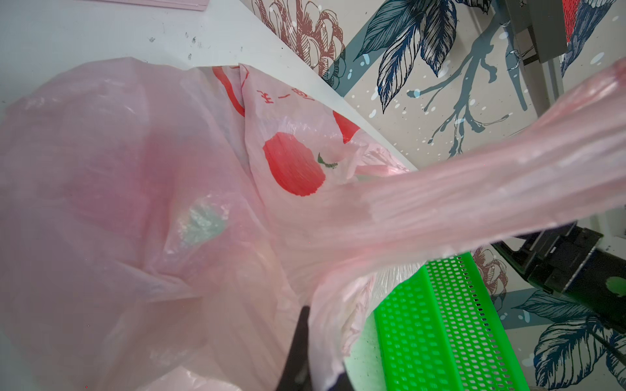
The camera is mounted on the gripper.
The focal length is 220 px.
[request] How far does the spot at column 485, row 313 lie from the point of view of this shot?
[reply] 15.2 in.
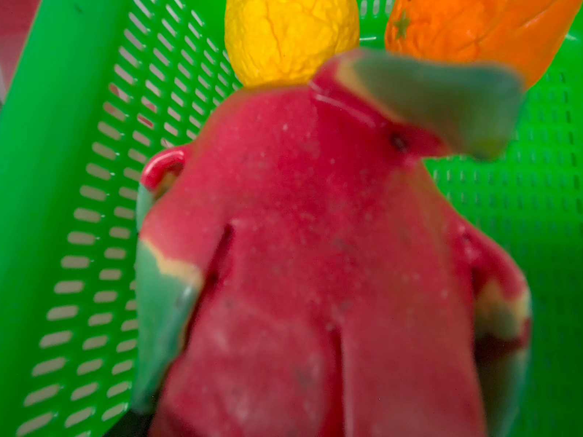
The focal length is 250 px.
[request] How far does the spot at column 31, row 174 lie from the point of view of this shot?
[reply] 2.8 in.
